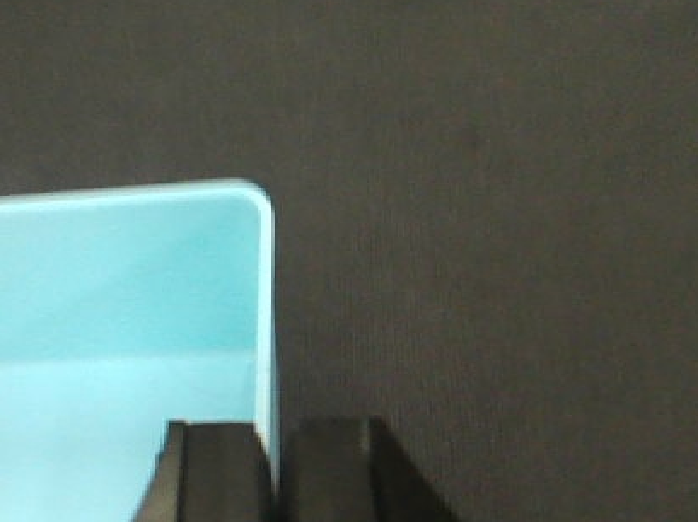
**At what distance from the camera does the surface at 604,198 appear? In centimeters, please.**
39.5

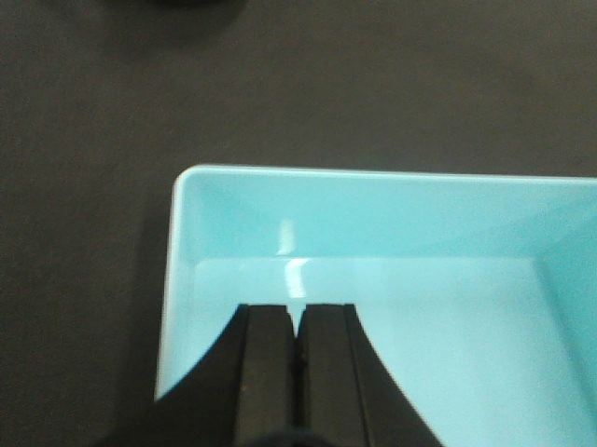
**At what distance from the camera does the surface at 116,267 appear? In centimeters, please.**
32.6

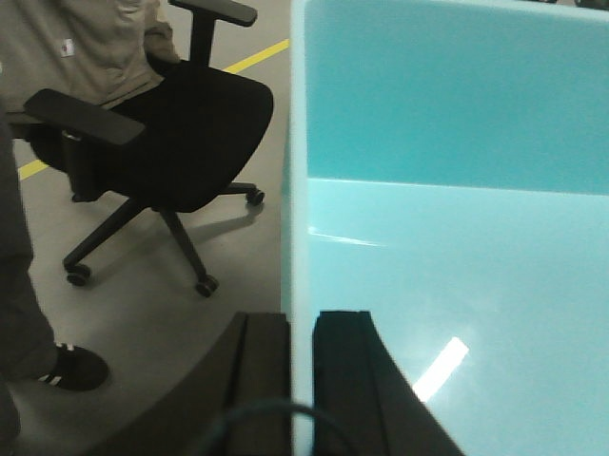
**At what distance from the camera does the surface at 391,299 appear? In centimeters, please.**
23.1

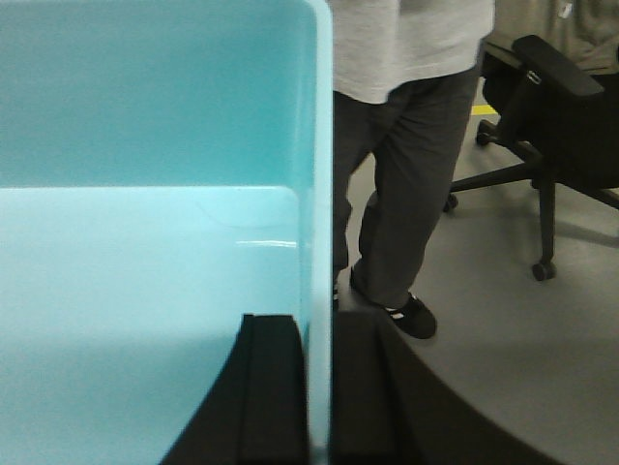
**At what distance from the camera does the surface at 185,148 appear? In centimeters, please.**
24.8

